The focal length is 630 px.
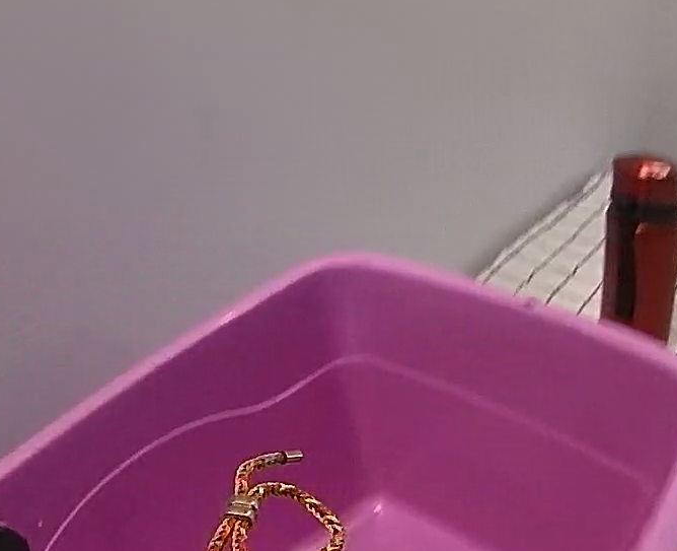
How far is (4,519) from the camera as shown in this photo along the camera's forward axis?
9.46 inches

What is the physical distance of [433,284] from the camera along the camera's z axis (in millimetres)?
332

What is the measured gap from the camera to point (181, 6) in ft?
1.241

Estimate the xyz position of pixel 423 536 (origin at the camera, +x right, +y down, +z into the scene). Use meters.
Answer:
(0.061, 0.173, 0.394)

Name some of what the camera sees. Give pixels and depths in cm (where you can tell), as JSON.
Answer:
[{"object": "red flask", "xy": [643, 250], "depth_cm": 48.7}, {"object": "braided orange-and-gold cord bracelet", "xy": [241, 507]}]

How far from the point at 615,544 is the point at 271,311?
0.742 ft

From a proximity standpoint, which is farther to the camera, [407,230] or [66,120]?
[407,230]

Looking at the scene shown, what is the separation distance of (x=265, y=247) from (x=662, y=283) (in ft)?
1.118

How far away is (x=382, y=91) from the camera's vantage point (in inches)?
21.24

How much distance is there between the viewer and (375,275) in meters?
0.356

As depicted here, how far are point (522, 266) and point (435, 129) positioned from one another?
0.659 ft

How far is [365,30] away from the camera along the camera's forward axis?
1.669 feet

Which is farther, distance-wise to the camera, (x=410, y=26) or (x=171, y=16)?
(x=410, y=26)

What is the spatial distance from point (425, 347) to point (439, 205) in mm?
314

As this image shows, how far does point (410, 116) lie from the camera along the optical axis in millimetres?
574

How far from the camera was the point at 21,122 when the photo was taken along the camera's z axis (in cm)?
31.7

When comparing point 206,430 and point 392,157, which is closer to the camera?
point 206,430

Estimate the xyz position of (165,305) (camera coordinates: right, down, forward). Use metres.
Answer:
(-0.117, 0.019, 0.416)
